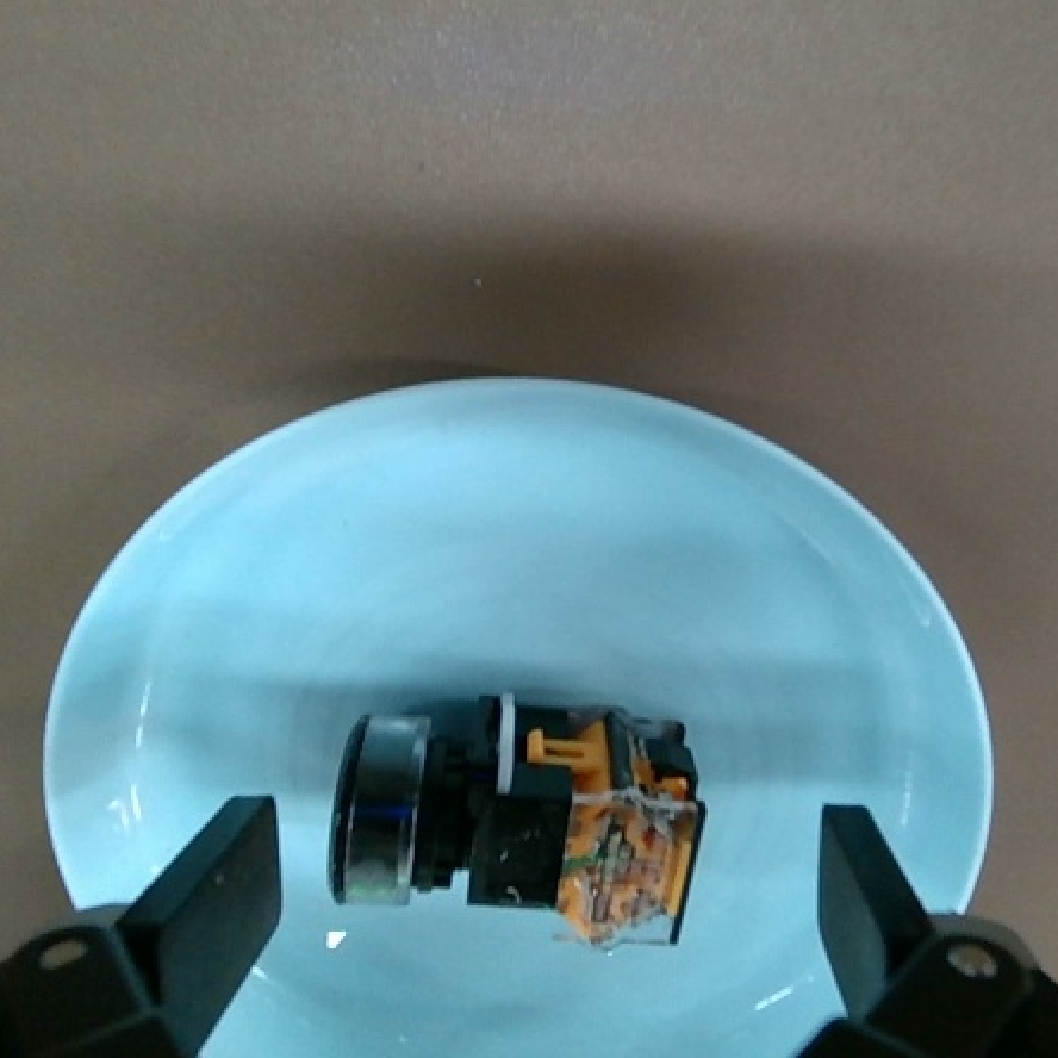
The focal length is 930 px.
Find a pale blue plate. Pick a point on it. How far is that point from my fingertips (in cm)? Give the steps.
Where the fingertips would meet: pixel (557, 825), depth ≈ 16.4 cm
Pale blue plate: pixel (542, 539), depth ≈ 17.7 cm
Forward = object depth − fingertip depth = 17.7 − 16.4 = 1.3 cm
Right of the fingertips ≈ -0.4 cm
Down from the fingertips ≈ -5.0 cm
Straight-line distance = √(forward² + right² + down²) = √(1.3² + (-0.4)² + (-5.0)²) = 5.2 cm
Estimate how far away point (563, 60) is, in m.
0.152
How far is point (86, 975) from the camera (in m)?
0.102
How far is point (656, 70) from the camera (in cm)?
15.3
